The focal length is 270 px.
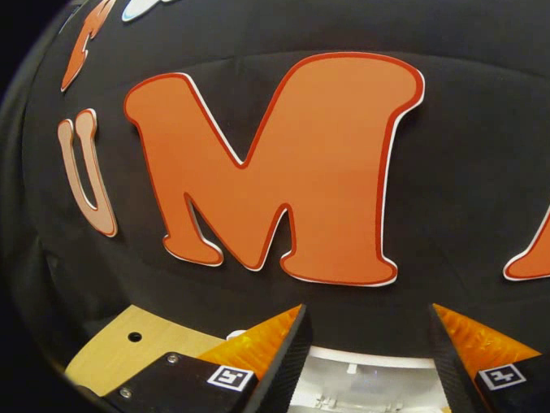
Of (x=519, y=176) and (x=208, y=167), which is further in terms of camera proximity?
(x=208, y=167)

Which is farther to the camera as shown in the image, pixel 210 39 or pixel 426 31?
pixel 210 39

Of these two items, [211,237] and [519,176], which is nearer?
[519,176]

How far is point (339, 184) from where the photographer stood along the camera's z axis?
0.23 metres

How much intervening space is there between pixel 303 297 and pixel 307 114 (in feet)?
0.78

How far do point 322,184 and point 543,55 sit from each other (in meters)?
0.26

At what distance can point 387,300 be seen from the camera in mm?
272

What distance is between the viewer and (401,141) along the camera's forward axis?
19.2cm

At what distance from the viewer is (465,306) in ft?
0.79

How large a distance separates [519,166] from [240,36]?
0.29 meters

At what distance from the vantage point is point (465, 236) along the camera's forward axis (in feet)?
0.68

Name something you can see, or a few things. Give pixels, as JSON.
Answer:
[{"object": "raised white lid", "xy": [373, 386]}]

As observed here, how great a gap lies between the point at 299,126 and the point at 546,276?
1.109ft

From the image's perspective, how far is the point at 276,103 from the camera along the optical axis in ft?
0.70

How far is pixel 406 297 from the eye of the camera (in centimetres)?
26.1

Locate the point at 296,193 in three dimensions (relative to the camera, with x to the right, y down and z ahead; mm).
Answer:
(20, -13, 245)

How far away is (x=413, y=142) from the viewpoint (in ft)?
0.62

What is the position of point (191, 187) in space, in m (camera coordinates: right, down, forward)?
(-0.095, -0.024, 0.290)
